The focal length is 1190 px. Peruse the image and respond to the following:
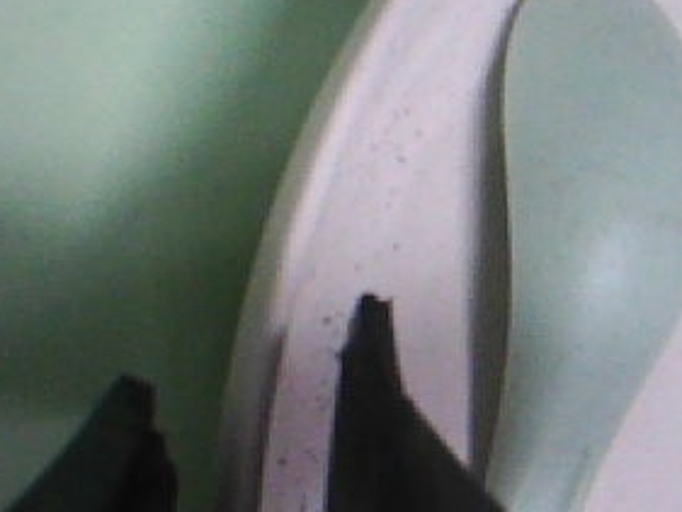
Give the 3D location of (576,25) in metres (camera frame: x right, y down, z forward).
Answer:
(0.033, -0.033, 0.170)

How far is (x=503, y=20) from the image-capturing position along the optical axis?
0.167m

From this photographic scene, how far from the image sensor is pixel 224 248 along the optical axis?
151 mm

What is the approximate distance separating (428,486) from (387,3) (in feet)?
0.182

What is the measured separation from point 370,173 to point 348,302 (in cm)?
1.7

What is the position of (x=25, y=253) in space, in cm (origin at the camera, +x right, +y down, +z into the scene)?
(-3.6, 0.0, 13.5)

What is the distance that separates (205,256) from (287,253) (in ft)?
0.080

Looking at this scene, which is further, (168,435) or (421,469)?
(168,435)

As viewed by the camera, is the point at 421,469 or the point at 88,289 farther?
the point at 88,289

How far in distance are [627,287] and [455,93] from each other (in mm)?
39

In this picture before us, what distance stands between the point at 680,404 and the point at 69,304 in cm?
10.9

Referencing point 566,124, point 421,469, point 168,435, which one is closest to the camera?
point 421,469

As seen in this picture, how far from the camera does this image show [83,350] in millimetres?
140

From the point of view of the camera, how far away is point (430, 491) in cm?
10.0

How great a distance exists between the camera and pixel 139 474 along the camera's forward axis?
0.107 m

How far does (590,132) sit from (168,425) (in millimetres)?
72

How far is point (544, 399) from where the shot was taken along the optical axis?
17.3 centimetres

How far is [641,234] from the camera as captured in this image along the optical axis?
176 mm

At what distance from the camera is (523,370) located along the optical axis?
17.0cm

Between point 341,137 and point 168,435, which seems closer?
point 341,137

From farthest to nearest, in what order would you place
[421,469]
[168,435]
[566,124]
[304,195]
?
[566,124] → [168,435] → [304,195] → [421,469]

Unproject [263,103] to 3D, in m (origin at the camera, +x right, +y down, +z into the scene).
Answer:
(-0.010, -0.020, 0.154)

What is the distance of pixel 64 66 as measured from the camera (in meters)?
0.137
